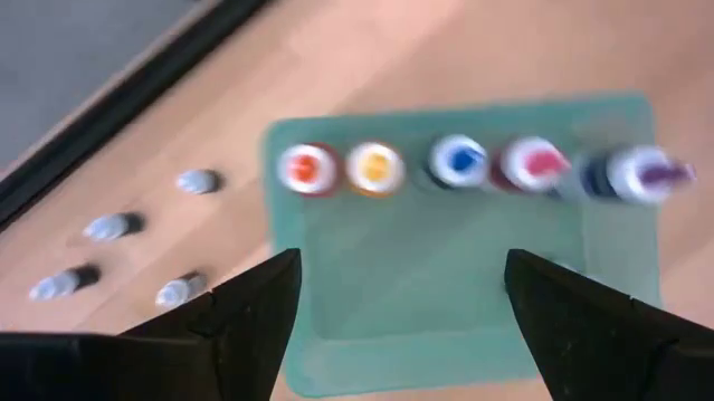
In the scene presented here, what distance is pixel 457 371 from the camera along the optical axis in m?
0.307

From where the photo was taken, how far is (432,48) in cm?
29.7

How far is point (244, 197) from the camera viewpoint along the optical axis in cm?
30.0

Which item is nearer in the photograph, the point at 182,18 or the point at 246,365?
the point at 246,365

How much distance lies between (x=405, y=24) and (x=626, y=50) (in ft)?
0.619

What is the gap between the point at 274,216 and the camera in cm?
30.0

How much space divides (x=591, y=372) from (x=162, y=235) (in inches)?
12.28

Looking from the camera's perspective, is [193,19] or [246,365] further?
[193,19]

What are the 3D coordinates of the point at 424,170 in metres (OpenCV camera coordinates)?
(0.056, -0.025, 0.300)

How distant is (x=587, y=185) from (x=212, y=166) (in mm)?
278

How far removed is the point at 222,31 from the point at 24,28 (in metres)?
0.166

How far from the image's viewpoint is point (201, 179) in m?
0.266

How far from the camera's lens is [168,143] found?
0.297m

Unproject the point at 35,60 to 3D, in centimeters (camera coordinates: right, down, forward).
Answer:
(-26.1, -11.3, 29.4)

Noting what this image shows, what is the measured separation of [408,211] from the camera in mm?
300

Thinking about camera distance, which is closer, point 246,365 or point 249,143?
point 246,365

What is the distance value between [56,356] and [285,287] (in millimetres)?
56

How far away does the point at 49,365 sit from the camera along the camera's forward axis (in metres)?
0.036

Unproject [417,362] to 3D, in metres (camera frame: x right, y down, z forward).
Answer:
(0.051, 0.138, 0.306)

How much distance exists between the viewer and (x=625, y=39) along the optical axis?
30.0 centimetres

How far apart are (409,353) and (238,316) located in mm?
271
